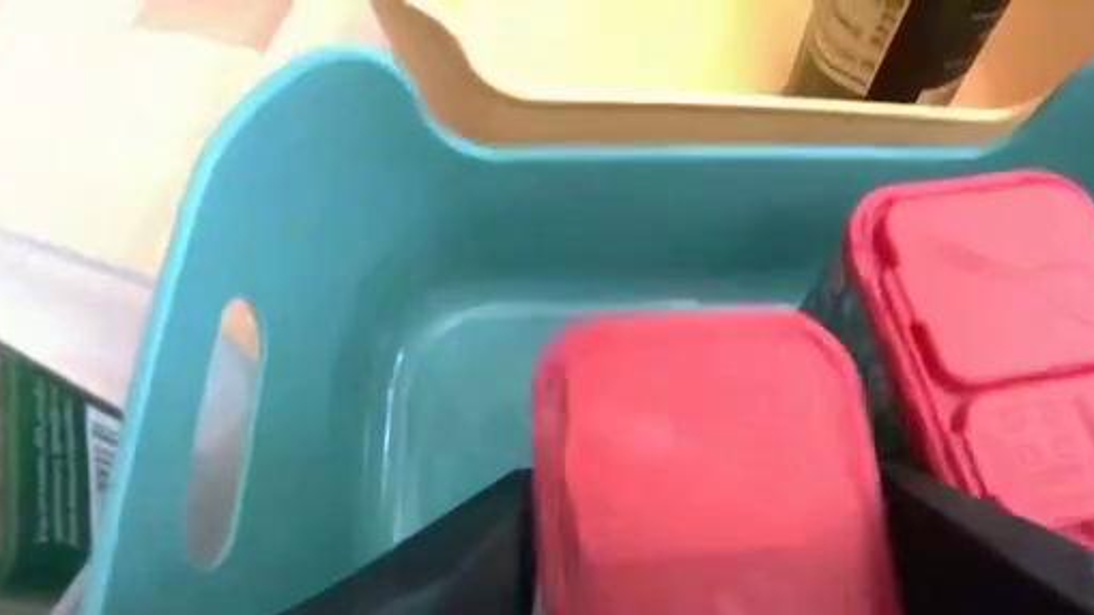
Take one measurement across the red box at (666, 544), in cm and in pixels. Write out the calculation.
True size ≈ 4.4 cm
Opposite edges: (535, 548), (885, 539)
Size in the image = √((885 − 535)² + (548 − 539)²) = 350 px
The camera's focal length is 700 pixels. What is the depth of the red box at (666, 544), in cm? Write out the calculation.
Depth = focal length × true size ÷ size in the image = 700 × 4.4 ÷ 350 = 8.8 cm
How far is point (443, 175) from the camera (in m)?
0.171
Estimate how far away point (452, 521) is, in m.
0.084
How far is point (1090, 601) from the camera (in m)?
0.065
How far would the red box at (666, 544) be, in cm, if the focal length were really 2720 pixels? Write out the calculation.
Depth = focal length × true size ÷ size in the image = 2720 × 4.4 ÷ 350 = 34.2 cm
